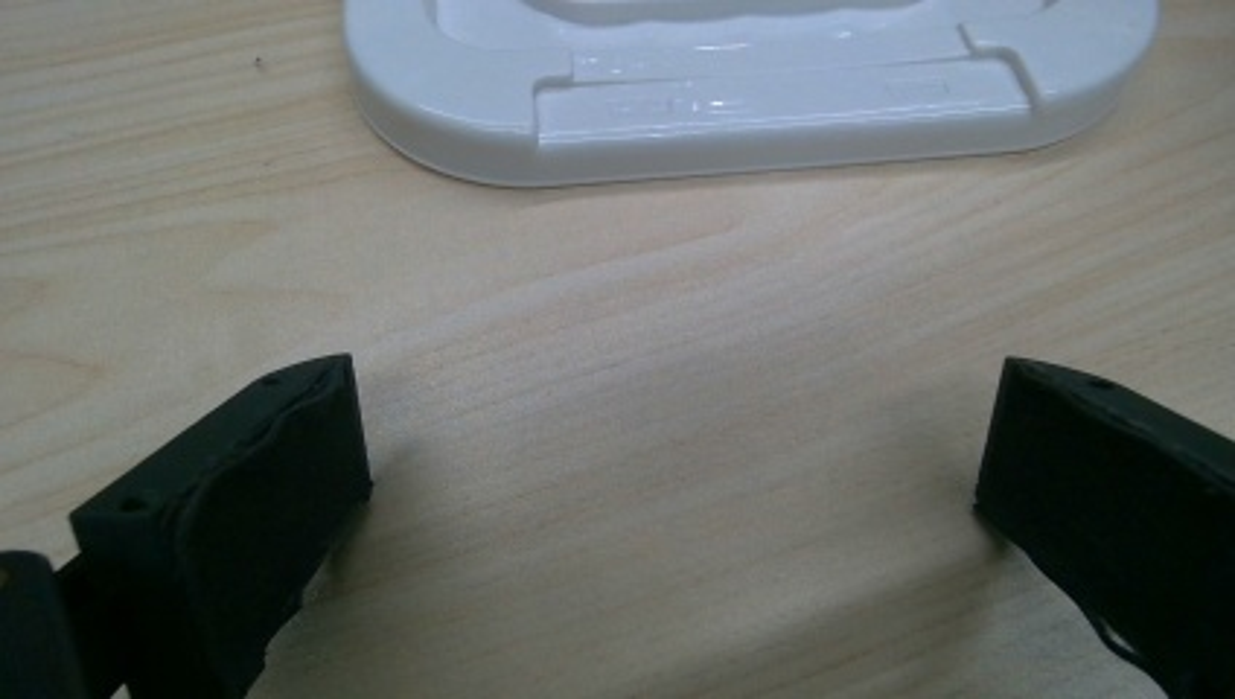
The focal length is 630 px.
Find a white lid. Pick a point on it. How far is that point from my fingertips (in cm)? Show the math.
Where the fingertips would meet: at (674, 385), depth: about 11.2 cm
White lid: at (758, 88), depth: about 11.9 cm
Forward = object depth - fingertip depth = 11.9 - 11.2 = 0.7 cm
Right of the fingertips: about 1.7 cm
Down from the fingertips: about -5.6 cm
Total distance = sqrt(forward^2 + right^2 + down^2) = sqrt(0.7^2 + 1.7^2 + (-5.6)^2) = 5.9 cm
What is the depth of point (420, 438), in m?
0.100
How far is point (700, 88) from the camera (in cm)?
11.9
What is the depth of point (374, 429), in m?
0.101
